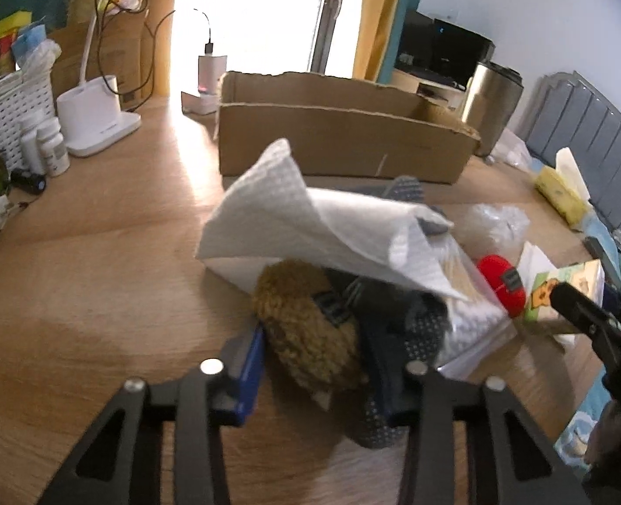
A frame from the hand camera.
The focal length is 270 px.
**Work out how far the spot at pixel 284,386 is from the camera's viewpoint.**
Maybe 4.6 in.

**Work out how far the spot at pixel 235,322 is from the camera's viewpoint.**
Maybe 5.3 in.

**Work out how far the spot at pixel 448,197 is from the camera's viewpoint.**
Maybe 10.1 in.

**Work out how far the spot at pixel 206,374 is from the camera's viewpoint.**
Maybe 2.9 in.

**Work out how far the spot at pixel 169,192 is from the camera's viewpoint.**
Maybe 7.6 in.

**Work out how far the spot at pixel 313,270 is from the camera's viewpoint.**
Maybe 4.5 in.

